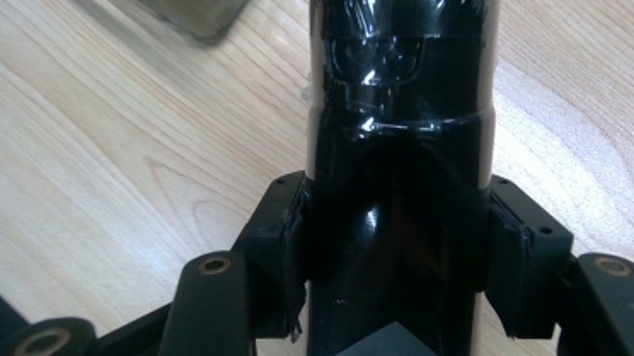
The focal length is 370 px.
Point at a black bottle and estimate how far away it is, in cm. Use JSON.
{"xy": [404, 38], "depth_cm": 6.2}
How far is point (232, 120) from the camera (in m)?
0.167
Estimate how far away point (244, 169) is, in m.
0.167
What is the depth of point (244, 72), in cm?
16.6
